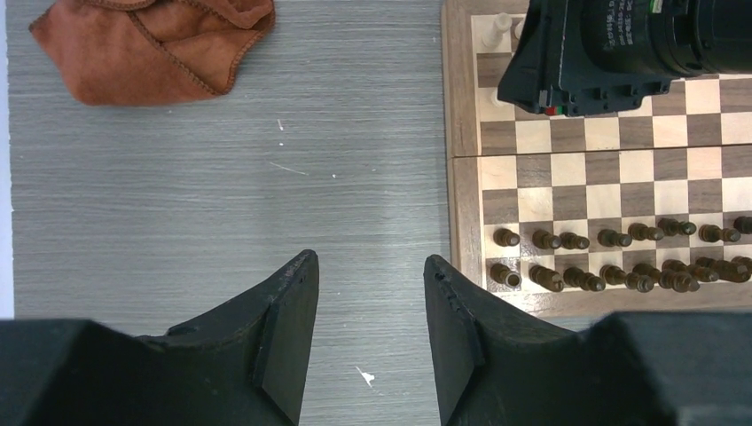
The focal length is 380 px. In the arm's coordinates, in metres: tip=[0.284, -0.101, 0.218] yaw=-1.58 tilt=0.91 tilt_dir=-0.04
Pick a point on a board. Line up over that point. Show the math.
Board: at (583, 175)
Where the gripper would land: (363, 243)
Error right in the image ≈ 0.192 m
Error up in the image ≈ 0.060 m
Image right, in the arm's axes = (cos(yaw), sin(yaw)) = (cos(-1.58), sin(-1.58)) = (-0.009, -1.000)
Image up, in the arm's axes = (-sin(yaw), cos(yaw)) = (1.000, -0.009)
Move = error right · image right + error up · image up = 0.192 · (-0.009, -1.000) + 0.060 · (1.000, -0.009) = (0.058, -0.193) m
New position = tip + move = (0.284, -0.101) + (0.058, -0.193) = (0.342, -0.294) m
Length of the move = √(0.058² + (-0.193)²) = 0.202 m
Lined up before the move (within 0.02 m)? 0.202 ≥ 0.02, so no
